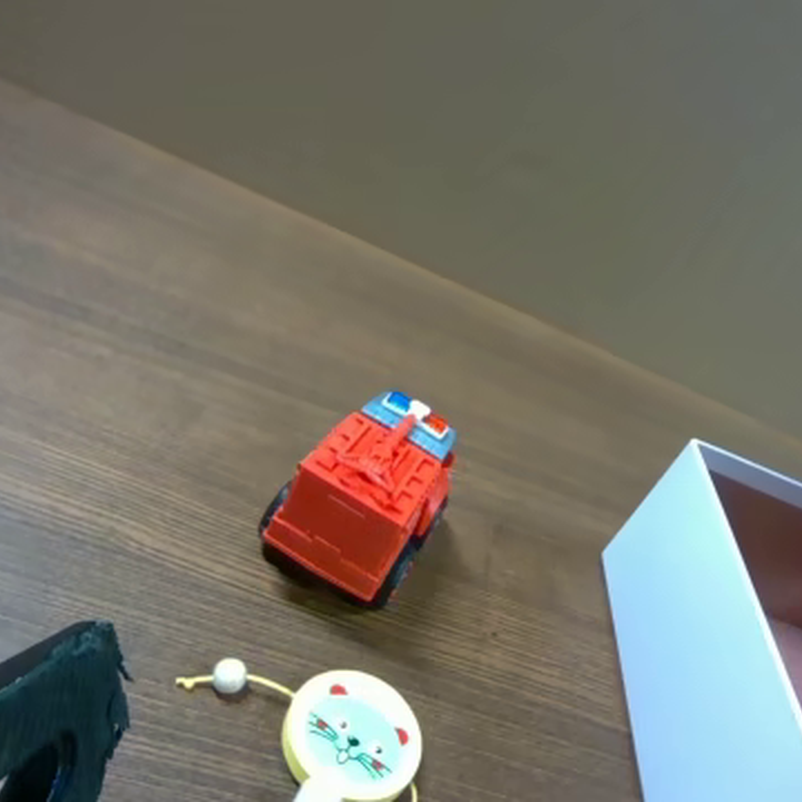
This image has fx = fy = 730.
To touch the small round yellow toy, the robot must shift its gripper 2 in left, 6 in down and 4 in forward.
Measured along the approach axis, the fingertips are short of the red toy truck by 6 in.
